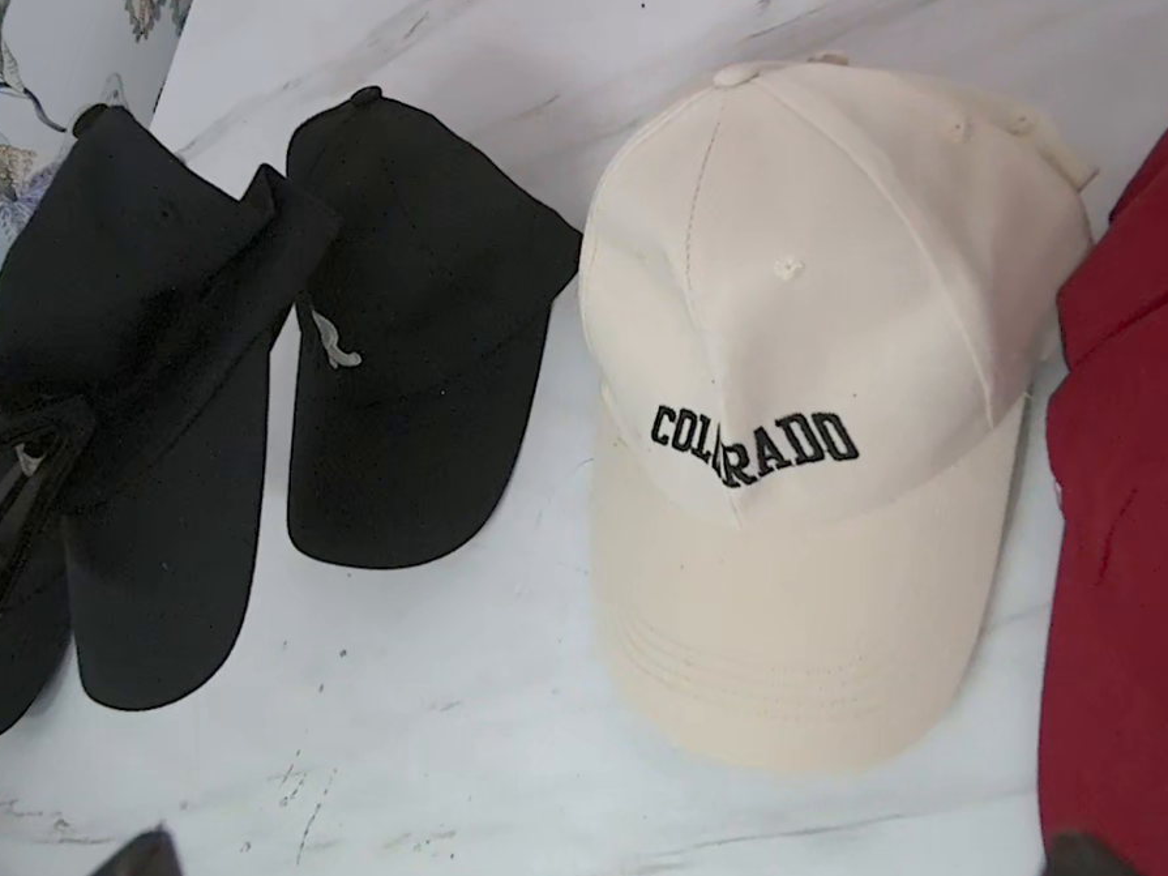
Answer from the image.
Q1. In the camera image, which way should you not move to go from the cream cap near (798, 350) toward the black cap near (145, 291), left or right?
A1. Right.

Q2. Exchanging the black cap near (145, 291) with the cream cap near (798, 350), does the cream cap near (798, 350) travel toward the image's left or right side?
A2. Left.

